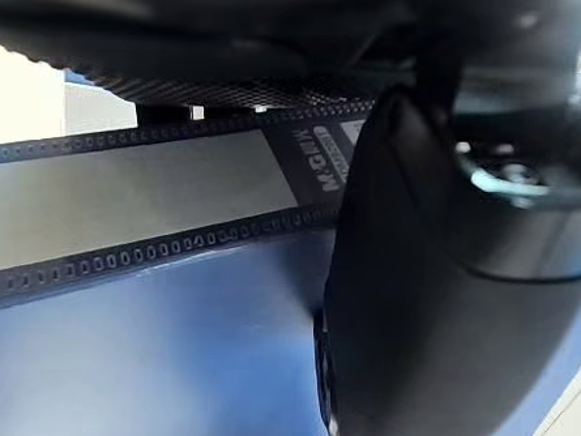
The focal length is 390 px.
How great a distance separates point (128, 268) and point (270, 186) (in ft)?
0.107

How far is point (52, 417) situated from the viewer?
0.085 meters

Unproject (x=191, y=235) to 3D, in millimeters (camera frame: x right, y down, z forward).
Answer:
(-19, 3, 74)

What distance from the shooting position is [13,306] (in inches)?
2.51

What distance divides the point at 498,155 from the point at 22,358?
87 millimetres

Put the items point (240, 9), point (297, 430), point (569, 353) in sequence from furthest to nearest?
point (569, 353), point (297, 430), point (240, 9)

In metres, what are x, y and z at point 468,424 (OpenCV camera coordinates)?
(0.028, 0.032, 0.064)

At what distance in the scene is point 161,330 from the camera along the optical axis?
7.8 cm

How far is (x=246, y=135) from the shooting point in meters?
0.090

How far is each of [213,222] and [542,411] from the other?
0.554 feet

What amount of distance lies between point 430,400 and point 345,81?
0.050m

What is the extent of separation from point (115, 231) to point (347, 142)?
0.181ft

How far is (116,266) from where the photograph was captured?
6.8 cm

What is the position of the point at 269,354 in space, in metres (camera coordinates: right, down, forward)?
(-0.005, 0.032, 0.093)

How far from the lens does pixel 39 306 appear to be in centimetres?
6.5

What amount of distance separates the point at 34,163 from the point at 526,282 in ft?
0.288

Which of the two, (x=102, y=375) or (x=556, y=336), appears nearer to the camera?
(x=556, y=336)

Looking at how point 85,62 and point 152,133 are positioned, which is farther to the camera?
point 152,133

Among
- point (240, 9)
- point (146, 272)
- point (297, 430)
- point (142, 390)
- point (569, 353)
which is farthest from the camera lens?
point (569, 353)

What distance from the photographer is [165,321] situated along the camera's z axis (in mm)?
77

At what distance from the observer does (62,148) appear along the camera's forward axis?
0.265 ft

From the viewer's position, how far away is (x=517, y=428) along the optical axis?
172 millimetres
